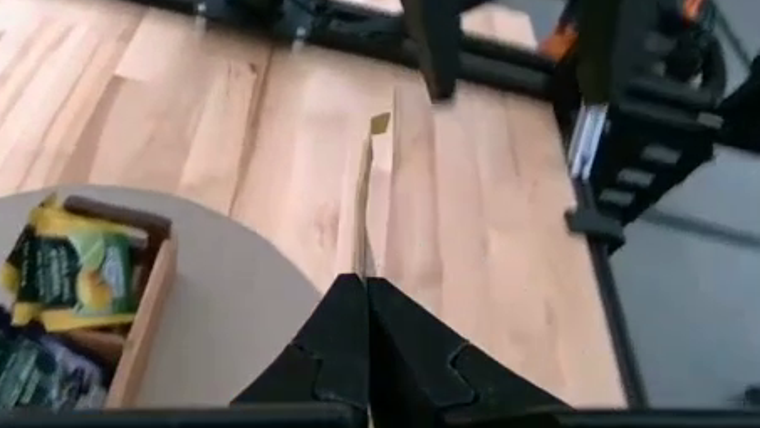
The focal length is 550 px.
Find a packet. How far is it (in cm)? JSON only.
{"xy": [81, 272], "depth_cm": 32.2}
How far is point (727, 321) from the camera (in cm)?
163.0
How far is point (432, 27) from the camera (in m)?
0.124
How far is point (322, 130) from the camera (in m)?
0.534
